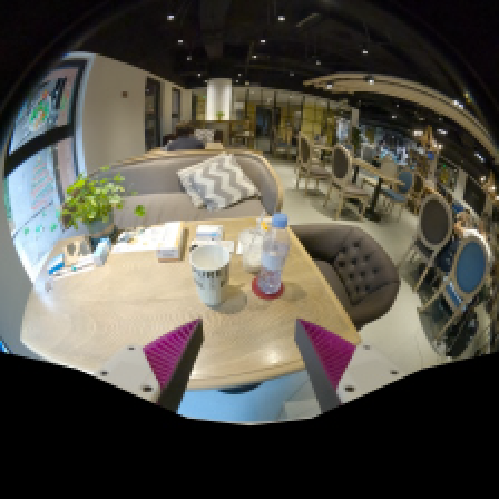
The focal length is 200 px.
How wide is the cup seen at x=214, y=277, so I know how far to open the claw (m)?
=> approximately 0.072 metres
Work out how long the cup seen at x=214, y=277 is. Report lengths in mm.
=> approximately 140 millimetres
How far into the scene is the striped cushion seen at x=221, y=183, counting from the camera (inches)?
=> approximately 52.4 inches
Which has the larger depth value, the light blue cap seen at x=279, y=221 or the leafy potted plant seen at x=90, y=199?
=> the leafy potted plant
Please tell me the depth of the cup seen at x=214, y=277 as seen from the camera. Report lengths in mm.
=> approximately 402 millimetres
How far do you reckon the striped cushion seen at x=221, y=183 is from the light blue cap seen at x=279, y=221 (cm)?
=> approximately 105.6 centimetres
